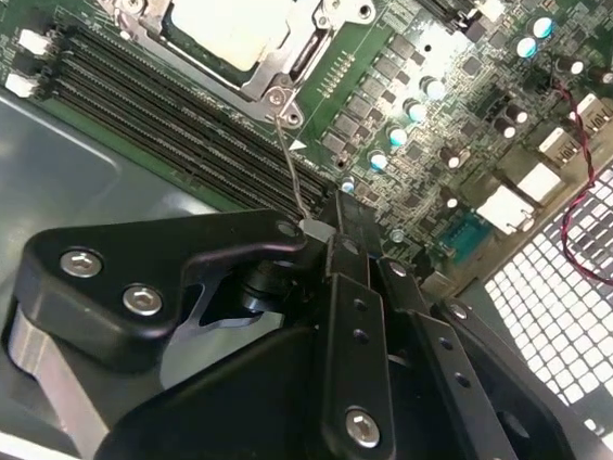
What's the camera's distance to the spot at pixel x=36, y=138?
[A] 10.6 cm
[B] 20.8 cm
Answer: B
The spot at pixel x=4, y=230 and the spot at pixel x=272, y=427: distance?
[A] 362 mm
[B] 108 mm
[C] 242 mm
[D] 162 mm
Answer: C
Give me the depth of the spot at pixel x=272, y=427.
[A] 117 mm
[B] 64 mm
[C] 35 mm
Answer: B
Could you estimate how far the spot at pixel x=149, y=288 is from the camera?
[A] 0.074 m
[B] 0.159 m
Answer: A
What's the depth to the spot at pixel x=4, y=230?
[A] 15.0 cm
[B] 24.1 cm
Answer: B
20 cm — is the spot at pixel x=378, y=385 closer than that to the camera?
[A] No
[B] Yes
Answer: B
